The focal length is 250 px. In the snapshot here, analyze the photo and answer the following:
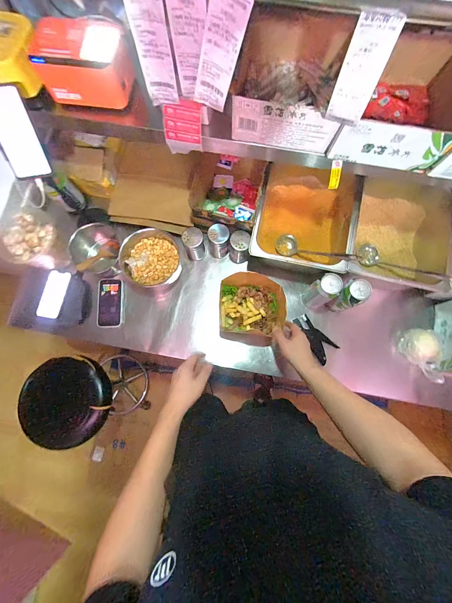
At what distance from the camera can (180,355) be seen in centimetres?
77.0

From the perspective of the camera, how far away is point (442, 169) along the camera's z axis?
0.52 meters

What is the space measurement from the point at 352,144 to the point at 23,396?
4.133 ft

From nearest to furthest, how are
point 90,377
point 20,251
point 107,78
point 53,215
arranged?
point 107,78
point 20,251
point 53,215
point 90,377

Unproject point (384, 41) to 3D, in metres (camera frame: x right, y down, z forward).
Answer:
(0.207, -0.339, 0.332)

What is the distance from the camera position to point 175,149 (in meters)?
0.61

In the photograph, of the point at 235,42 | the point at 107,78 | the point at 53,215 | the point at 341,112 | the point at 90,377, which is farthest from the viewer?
the point at 90,377

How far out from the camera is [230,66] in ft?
1.27

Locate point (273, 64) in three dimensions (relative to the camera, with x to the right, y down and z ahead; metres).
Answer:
(0.110, -0.546, 0.586)

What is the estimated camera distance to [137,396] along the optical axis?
4.820 ft

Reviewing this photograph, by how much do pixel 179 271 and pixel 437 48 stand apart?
783 mm

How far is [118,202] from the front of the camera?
0.83 m

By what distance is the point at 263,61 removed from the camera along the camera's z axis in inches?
23.17

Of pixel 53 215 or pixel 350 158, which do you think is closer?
pixel 350 158

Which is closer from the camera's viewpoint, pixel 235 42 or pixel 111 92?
pixel 235 42

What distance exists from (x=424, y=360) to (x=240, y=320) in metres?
0.54

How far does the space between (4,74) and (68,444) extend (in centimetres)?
108.5

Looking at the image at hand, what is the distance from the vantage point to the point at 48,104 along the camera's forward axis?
23.12 inches

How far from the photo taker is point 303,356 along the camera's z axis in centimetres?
59.0

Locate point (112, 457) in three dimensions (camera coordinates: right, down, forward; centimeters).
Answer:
(-67.5, 92.8, 151.0)

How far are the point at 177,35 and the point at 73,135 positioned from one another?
545 millimetres

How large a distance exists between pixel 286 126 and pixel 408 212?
0.55 meters

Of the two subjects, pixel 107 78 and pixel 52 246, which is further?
pixel 52 246
